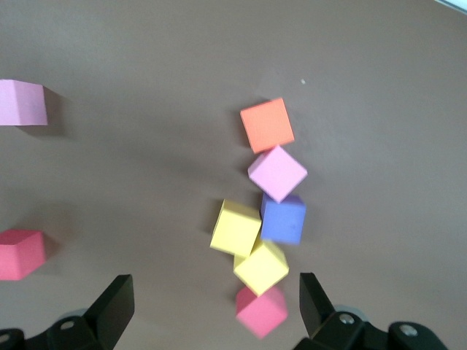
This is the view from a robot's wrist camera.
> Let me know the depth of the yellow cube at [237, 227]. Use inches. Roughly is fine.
17 in
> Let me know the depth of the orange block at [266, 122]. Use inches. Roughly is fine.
15 in
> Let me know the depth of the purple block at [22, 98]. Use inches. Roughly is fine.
16 in
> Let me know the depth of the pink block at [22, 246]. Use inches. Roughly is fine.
18 in
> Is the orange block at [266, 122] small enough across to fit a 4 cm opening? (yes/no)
no
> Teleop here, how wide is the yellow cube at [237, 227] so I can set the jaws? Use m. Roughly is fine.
0.06 m
